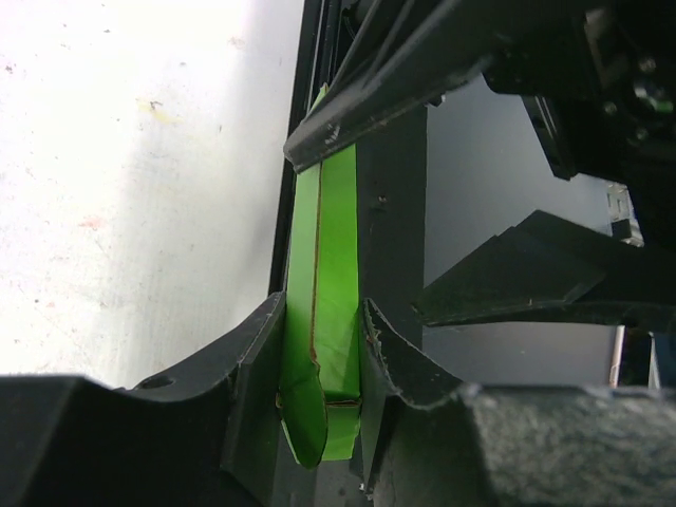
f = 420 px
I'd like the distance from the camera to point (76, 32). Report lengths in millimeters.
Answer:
Approximately 286 millimeters.
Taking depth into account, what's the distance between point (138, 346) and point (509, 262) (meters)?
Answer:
Approximately 0.222 meters.
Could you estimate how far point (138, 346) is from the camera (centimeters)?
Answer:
Approximately 26.1 centimeters.
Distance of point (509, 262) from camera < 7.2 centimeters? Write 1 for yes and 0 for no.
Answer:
0
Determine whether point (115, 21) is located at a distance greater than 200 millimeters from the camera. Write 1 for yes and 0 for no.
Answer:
1
